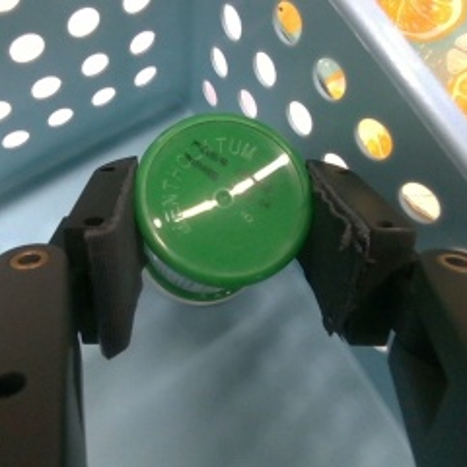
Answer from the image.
Query: Before I do anything, I need to know how wide the round green plastic bottle cap is. A rough figure will do.
Result: 4 cm
Query: Could you estimate how far the round green plastic bottle cap is from the camera? A rough figure will do.
Result: 9 cm
